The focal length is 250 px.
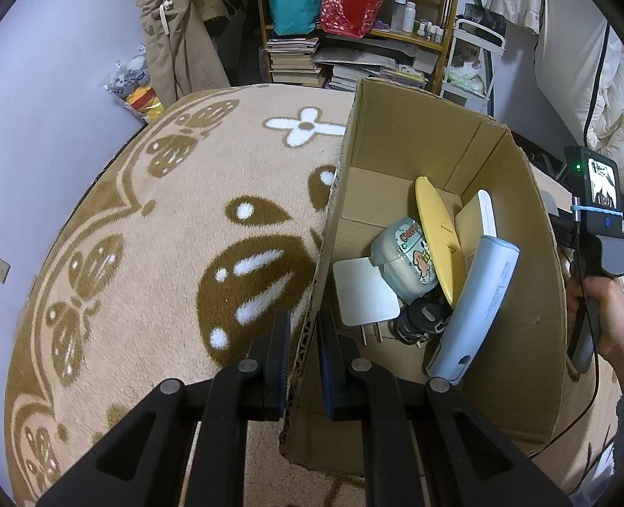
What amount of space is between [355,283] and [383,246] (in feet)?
0.110

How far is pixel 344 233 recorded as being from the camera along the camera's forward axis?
0.222 metres

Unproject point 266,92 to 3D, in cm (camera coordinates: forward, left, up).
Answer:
(36.2, 7.5, 27.0)

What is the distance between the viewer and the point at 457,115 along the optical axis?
166 mm

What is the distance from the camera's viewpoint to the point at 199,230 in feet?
0.743

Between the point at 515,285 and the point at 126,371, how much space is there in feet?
1.061

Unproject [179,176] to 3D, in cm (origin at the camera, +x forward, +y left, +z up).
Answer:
(26.9, 16.1, 9.4)

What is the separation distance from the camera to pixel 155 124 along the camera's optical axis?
1.166 feet

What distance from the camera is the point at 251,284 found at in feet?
0.660

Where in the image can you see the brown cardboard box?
(520, 311)

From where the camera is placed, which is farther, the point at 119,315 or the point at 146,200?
the point at 146,200

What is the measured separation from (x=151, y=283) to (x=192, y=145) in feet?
0.664

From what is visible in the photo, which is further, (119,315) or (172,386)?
(119,315)

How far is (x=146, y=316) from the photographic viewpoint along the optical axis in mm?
188

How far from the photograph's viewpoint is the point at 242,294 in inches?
7.77

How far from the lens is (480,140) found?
0.586ft

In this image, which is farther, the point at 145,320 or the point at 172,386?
the point at 145,320

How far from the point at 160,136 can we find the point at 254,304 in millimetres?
334
